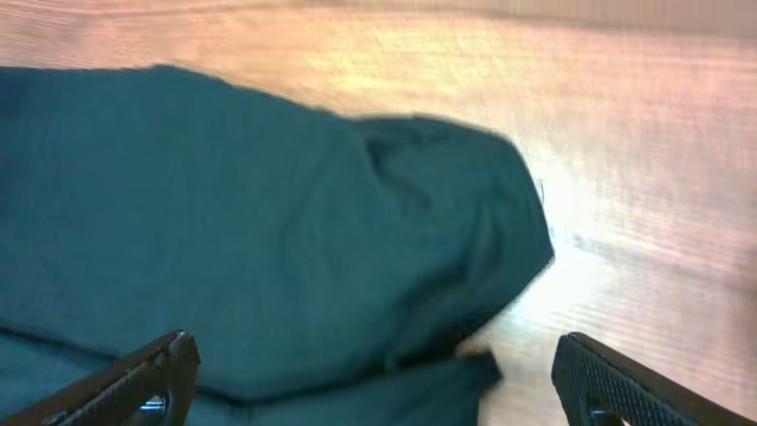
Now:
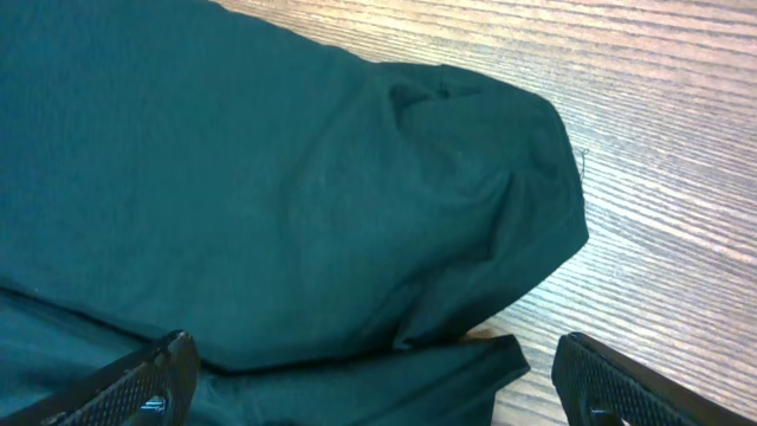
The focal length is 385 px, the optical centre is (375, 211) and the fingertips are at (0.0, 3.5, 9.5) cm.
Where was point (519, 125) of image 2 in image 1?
[483, 163]
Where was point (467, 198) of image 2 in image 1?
[443, 230]
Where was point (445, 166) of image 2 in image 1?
[421, 204]
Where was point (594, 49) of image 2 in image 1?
[545, 88]
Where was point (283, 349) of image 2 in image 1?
[289, 376]
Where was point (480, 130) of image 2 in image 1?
[449, 168]
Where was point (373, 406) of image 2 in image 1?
[371, 421]
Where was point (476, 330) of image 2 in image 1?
[457, 347]
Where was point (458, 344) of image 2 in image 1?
[441, 361]
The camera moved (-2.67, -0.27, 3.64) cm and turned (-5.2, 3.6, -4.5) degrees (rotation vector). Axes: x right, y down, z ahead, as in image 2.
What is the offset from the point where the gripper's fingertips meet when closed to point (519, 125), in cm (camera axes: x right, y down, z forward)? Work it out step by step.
In image 1: (483, 163)
Lens distortion: small
With the camera's turn undone = (483, 163) rotated by (5.2, -3.6, 4.5) degrees = (463, 136)
Disparity in x = 463 − 519 = -56 px
Pixels from centre = 463 − 375 = 88 px
Depth = (focal length × move right − pixels from centre × move ahead) / disparity = (385 × (-2.67) − 88 × 3.64) / (-56) = (-1027.95 − 320.32) / (-56) = -1348.27 / (-56) = 24.1 cm
Right of the camera = (x − centre x) × depth / focal length = (519 − 375) × 24.1 / 385 = 9.0 cm
Down from the camera = (y − centre y) × depth / focal length = (125 − 211) × 24.1 / 385 = -5.4 cm
Offset = (right, down, depth) − fingertips = (9.0, -5.4, 24.1) − (0.0, 3.5, 9.5) = (9.0, -8.9, 14.6) cm
Would the fingertips close on that exact spot? no
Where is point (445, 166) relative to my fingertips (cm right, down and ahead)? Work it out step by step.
In image 1: (421, 204)
Lens distortion: small
With the camera's turn undone = (421, 204) rotated by (5.2, -3.6, 4.5) degrees = (399, 172)
Disparity in x = 399 − 445 = -46 px
Pixels from centre = 399 − 375 = 24 px
Depth = (focal length × move right − pixels from centre × move ahead) / disparity = (385 × (-2.67) − 24 × 3.64) / (-46) = (-1027.95 − 87.36) / (-46) = -1115.31 / (-46) = 24.2 cm
Right of the camera = (x − centre x) × depth / focal length = (445 − 375) × 24.2 / 385 = 4.4 cm
Down from the camera = (y − centre y) × depth / focal length = (166 − 211) × 24.2 / 385 = -2.8 cm
Offset = (right, down, depth) − fingertips = (4.4, -2.8, 24.2) − (0.0, 3.5, 9.5) = (4.4, -6.3, 14.7) cm
Would the fingertips close on that exact spot? no
